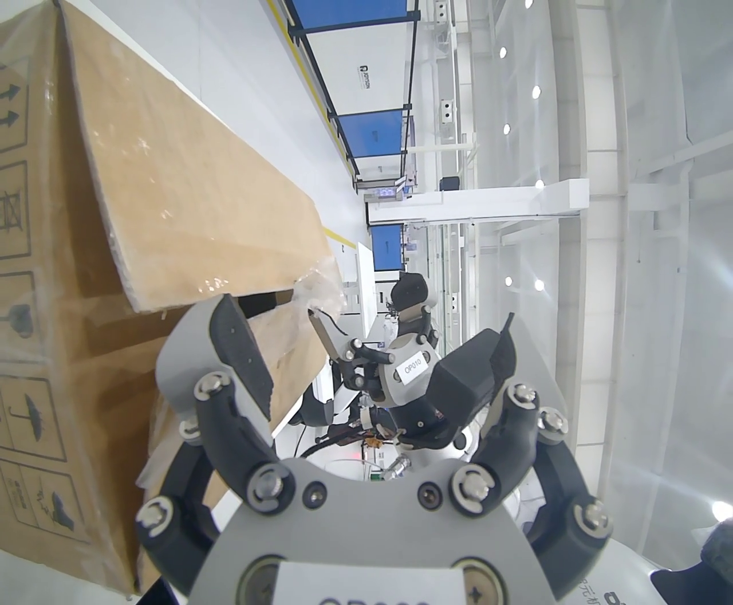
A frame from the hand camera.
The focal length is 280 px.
far object the surface at (571, 44) vs the surface at (152, 134)	The surface at (571, 44)
the surface at (152, 134) distance from the surface at (561, 293)	7.82 m
depth of the surface at (185, 55)	1.12 m
the surface at (537, 194) distance from lens	6.65 m
the surface at (561, 293) distance from lens	6.45 m
estimated depth of the surface at (438, 468)	0.07 m
the surface at (360, 147) camera distance	4.51 m
